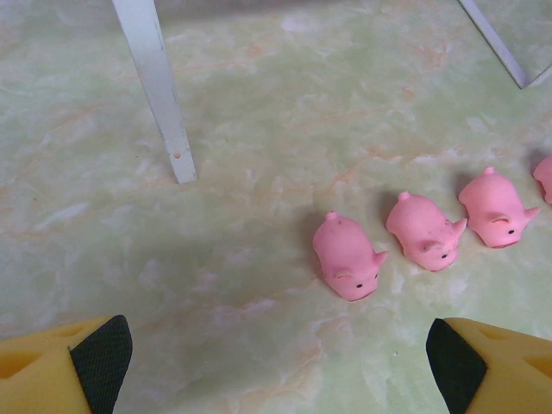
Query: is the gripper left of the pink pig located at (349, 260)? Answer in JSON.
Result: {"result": true}
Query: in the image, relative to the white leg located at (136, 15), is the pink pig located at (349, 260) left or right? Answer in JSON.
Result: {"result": "right"}
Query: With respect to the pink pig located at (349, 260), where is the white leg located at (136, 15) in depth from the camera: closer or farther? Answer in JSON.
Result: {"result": "closer"}
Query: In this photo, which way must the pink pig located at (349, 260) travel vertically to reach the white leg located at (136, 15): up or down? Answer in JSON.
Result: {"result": "up"}
